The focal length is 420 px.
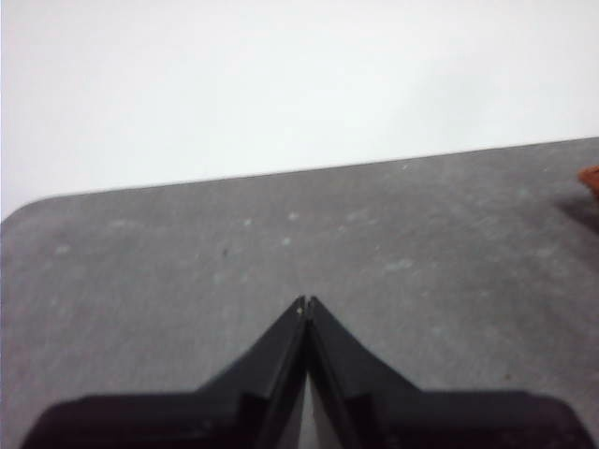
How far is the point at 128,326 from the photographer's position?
1.315 ft

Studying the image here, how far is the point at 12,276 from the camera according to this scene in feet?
1.63

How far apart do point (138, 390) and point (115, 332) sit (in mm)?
84

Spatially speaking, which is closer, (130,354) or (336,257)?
(130,354)

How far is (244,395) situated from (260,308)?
0.36 metres

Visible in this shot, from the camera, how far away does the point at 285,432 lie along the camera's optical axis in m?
0.10

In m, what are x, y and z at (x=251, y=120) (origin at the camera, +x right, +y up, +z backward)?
(-0.091, 0.173, -0.701)

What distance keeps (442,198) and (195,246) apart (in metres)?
0.35

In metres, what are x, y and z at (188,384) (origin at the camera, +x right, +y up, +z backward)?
(-0.092, -0.125, -0.332)

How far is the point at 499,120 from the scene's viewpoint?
0.75 metres

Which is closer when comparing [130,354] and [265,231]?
[130,354]

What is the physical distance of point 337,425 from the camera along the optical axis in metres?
0.08

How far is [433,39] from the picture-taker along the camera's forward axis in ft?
2.23

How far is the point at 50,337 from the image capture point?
396 millimetres

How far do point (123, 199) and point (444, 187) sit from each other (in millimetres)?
508

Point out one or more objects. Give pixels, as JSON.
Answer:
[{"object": "basket", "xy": [591, 180]}]

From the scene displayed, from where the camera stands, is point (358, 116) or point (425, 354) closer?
point (425, 354)

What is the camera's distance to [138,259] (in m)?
0.51
